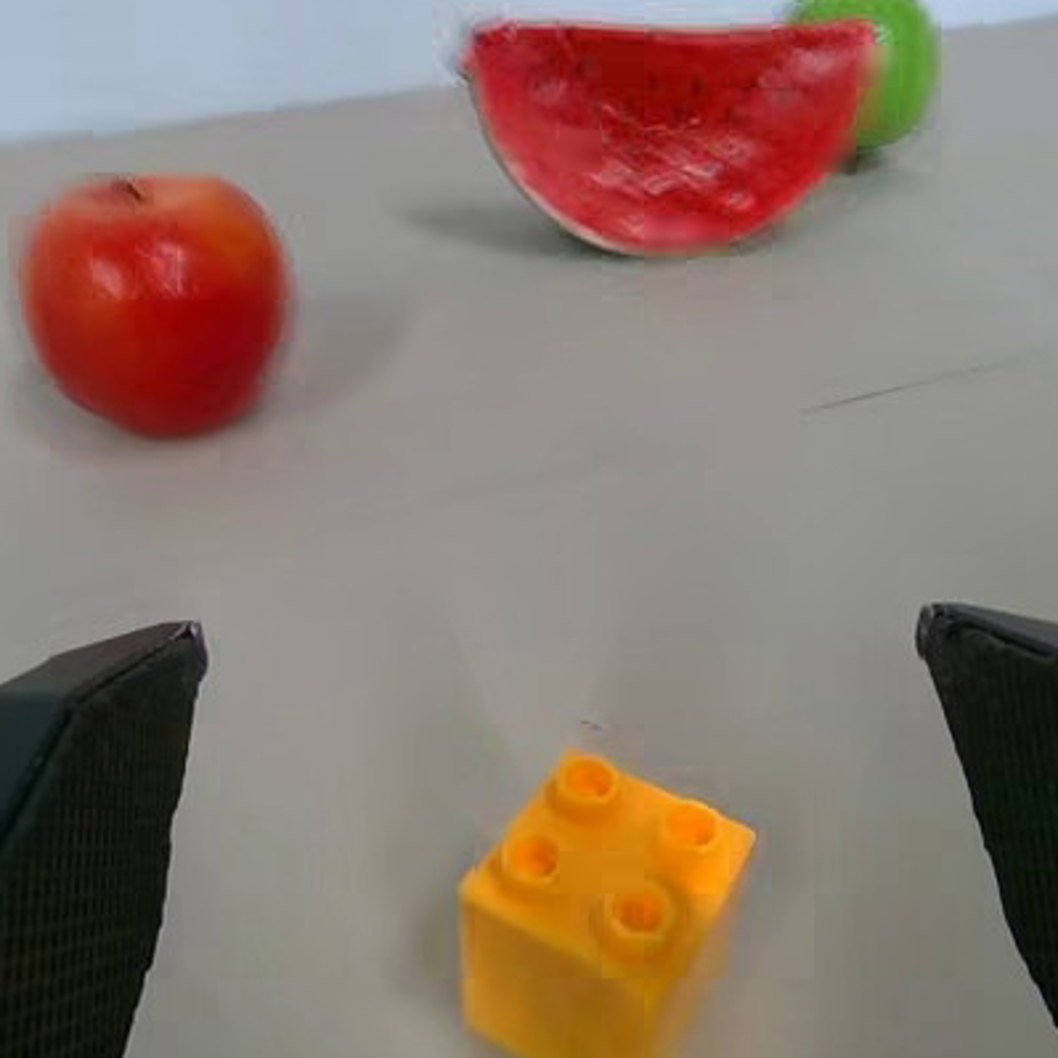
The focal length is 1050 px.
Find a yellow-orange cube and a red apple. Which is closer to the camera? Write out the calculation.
Yellow-orange cube: at (595, 913), depth ~ 13.5 cm
Red apple: at (152, 277), depth ~ 25.7 cm
Depths: 13.5 < 25.7
Answer: yellow-orange cube
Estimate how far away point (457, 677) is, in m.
0.227
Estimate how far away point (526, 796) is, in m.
0.198
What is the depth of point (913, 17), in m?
0.438
